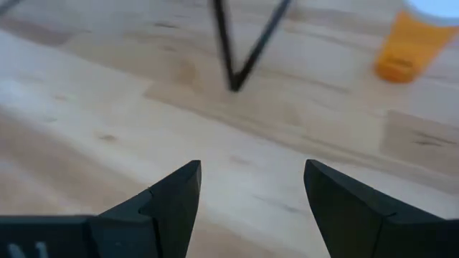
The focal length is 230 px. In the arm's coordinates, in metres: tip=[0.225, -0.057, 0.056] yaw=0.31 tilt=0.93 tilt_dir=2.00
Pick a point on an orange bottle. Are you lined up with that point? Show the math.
Orange bottle: at (424, 27)
Spot straight below the gripper: (263, 208)
Offset right in the picture ≈ 0.126 m
Offset up in the picture ≈ 0.109 m
Picture right, in the arm's axes = (cos(yaw), sin(yaw)) = (cos(0.31), sin(0.31)) = (0.952, 0.305)
Picture up, in the arm's axes = (-sin(yaw), cos(yaw)) = (-0.305, 0.952)
Move = offset right × picture right + offset up × picture up = 0.126 × (0.952, 0.305) + 0.109 × (-0.305, 0.952) = (0.087, 0.142) m
New position = tip + move = (0.225, -0.057) + (0.087, 0.142) = (0.312, 0.085) m
Length of the move = √(0.087² + 0.142²) = 0.167 m
Lined up (within 0.02 m)? 0.167 ≥ 0.02, so no
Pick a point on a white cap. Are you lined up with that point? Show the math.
White cap: at (437, 11)
Spot straight below the gripper: (263, 208)
Offset right in the picture ≈ 0.132 m
Offset up in the picture ≈ 0.113 m
Picture right, in the arm's axes = (cos(yaw), sin(yaw)) = (cos(0.31), sin(0.31)) = (0.952, 0.305)
Picture up, in the arm's axes = (-sin(yaw), cos(yaw)) = (-0.305, 0.952)
Move = offset right × picture right + offset up × picture up = 0.132 × (0.952, 0.305) + 0.113 × (-0.305, 0.952) = (0.091, 0.148) m
New position = tip + move = (0.225, -0.057) + (0.091, 0.148) = (0.316, 0.091) m
Length of the move = √(0.091² + 0.148²) = 0.174 m
Lined up (within 0.02 m)? 0.174 ≥ 0.02, so no
